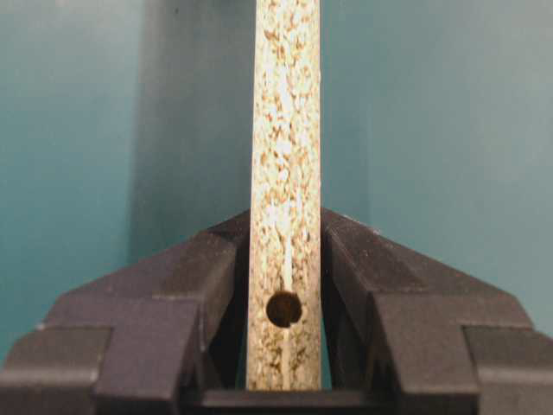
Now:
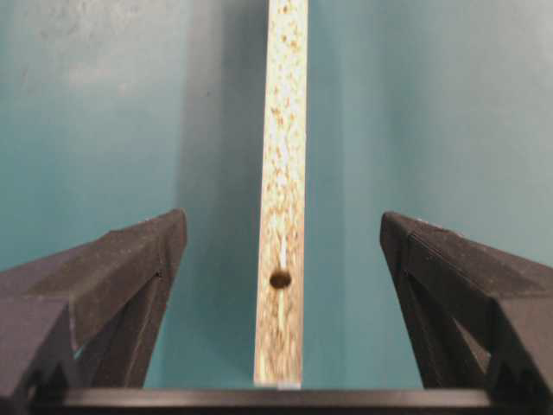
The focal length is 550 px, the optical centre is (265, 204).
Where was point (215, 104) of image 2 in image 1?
[187, 34]
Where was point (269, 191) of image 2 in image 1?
[263, 165]
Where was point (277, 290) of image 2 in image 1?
[279, 330]
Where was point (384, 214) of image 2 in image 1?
moved
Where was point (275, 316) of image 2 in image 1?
[277, 370]
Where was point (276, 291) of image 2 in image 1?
[277, 331]
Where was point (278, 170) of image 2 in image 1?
[278, 132]
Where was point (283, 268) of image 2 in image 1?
[289, 290]
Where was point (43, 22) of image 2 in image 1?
out of view
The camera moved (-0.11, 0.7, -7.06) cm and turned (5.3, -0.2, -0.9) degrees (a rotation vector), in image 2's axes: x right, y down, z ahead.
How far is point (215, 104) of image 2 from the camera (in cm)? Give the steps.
Same point in image 1: (187, 34)
Lens distortion: small
Without the rotation = (187, 34) rotated by (-5.3, 0.2, 0.9) degrees = (193, 87)
Shift in x = 193 − 215 = -22 px
Pixels from centre = 193 − 265 = -72 px
Depth = (focal length × move right − pixels from centre × move ahead) ÷ shift = (550 × (-0.11) − (-72) × (-7.06)) ÷ (-22) = (-60.5 − 508.32) ÷ (-22) = -568.82 ÷ (-22) = 25.9 cm
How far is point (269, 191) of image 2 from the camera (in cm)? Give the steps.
Same point in image 1: (263, 165)
Lens distortion: small
Without the rotation = (263, 165) rotated by (-5.3, 0.2, 0.9) degrees = (265, 216)
Shift in y = 216 − 191 = 25 px
Pixels from centre = 216 − 204 = 12 px
Depth = (focal length × move down − pixels from centre × move ahead) ÷ shift = (550 × 0.7 − 12 × (-7.06)) ÷ 25 = (385 − (-84.72)) ÷ 25 = 469.72 ÷ 25 = 18.8 cm
